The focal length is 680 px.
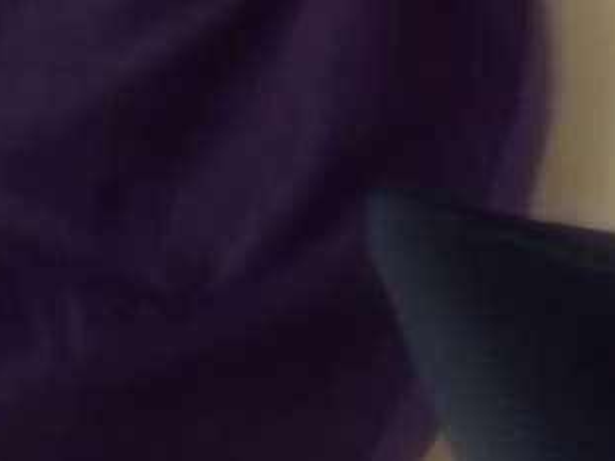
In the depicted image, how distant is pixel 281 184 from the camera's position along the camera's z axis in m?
0.214

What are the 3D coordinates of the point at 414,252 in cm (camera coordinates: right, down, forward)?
(1.6, 0.4, 10.1)

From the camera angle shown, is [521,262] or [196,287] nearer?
[521,262]

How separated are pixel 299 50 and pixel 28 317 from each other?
0.125 meters

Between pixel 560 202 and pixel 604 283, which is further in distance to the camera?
pixel 560 202

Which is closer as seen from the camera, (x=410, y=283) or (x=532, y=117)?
(x=410, y=283)

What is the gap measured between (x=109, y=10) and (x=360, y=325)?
13.8 centimetres

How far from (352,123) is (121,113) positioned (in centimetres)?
7.7

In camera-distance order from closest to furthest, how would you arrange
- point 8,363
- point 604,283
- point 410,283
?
1. point 604,283
2. point 410,283
3. point 8,363

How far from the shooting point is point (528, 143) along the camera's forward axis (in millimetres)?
211

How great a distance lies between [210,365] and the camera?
0.695 ft

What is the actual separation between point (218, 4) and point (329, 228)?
0.084 m

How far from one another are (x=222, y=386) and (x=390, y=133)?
95 mm

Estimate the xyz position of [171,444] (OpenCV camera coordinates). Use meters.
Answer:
(-0.041, 0.072, 0.214)

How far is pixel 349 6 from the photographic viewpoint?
0.213 m

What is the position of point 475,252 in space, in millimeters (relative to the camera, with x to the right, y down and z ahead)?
(21, 4, 85)

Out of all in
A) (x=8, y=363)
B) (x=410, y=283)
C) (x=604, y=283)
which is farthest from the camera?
(x=8, y=363)

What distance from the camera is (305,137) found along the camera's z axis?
0.214 metres

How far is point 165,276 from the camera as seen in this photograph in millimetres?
215

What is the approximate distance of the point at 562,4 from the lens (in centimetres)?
21.1

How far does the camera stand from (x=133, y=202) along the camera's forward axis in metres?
0.218

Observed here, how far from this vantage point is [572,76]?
0.690ft

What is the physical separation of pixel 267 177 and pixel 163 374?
7.1 cm
